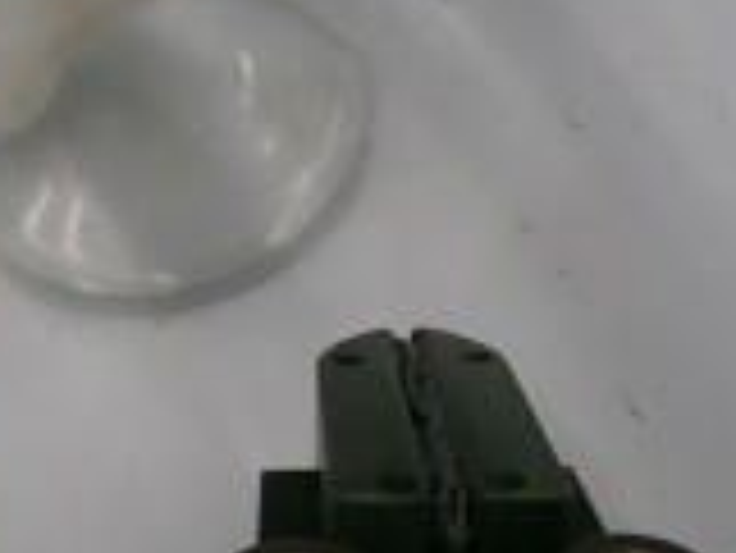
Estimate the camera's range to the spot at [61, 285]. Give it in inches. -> 6.5 in.
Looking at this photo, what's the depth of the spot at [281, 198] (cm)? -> 17.2 cm.
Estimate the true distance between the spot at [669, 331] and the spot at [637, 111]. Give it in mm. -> 42 mm.
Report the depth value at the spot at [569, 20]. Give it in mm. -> 189 mm.
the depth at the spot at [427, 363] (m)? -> 0.102 m.
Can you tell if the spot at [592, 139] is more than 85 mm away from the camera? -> Yes.
